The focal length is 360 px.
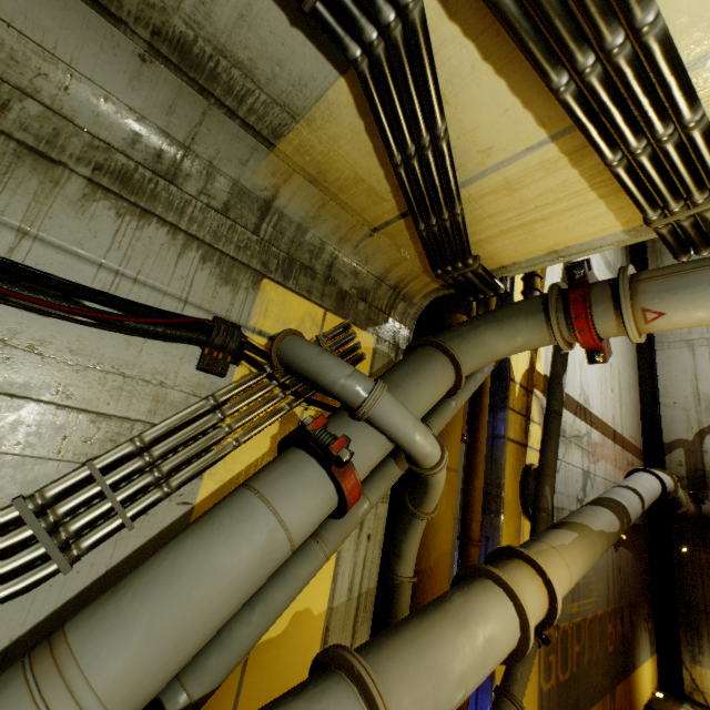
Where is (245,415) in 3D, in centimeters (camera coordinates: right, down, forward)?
(-78, 43, 254)

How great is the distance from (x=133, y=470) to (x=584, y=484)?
27.2ft

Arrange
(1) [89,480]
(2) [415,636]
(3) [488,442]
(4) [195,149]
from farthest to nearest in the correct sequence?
(3) [488,442] → (4) [195,149] → (2) [415,636] → (1) [89,480]

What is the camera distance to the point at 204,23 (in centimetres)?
184

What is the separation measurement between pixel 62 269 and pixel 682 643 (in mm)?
15425

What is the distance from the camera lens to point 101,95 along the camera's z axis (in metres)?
2.15

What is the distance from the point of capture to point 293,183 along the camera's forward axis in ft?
9.06

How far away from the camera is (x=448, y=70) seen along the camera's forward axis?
1.84 meters

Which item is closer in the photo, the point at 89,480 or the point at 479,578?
the point at 89,480

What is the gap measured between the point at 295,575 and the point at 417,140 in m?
2.84

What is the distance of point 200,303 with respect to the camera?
2486mm

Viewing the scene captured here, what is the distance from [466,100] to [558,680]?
789 centimetres

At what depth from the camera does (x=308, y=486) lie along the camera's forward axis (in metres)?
2.07

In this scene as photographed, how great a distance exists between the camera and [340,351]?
3.23 metres

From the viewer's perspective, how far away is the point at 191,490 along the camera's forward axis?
91.0 inches

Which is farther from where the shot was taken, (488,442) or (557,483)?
(557,483)

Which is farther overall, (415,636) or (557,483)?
(557,483)

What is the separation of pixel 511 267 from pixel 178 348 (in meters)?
2.90

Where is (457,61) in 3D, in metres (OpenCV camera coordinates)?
(0.52, -1.48, 1.80)

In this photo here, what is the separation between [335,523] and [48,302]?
87.8 inches

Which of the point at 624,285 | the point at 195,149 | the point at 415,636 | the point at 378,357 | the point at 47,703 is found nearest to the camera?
the point at 47,703

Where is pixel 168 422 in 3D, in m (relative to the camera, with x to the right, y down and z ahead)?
(-1.16, 0.42, 2.20)

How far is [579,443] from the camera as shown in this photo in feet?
24.5
